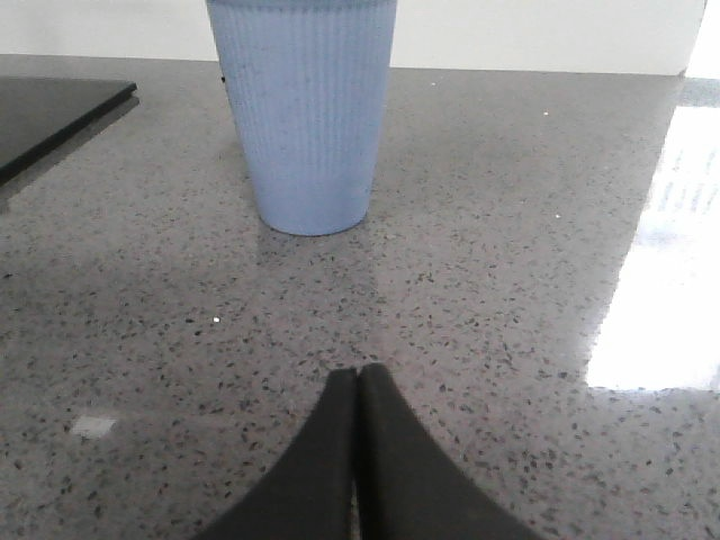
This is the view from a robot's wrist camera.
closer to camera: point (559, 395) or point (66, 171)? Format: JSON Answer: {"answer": "point (559, 395)"}
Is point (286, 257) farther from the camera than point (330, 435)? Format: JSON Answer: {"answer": true}
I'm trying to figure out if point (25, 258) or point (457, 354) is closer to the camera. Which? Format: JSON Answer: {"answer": "point (457, 354)"}
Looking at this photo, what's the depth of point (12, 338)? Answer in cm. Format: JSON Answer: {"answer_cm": 20.5}
